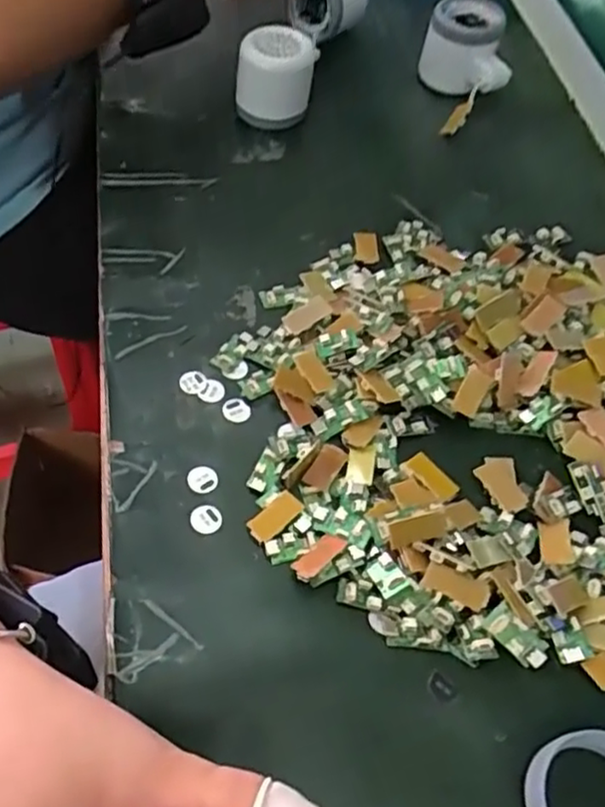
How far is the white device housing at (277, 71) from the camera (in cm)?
57.0
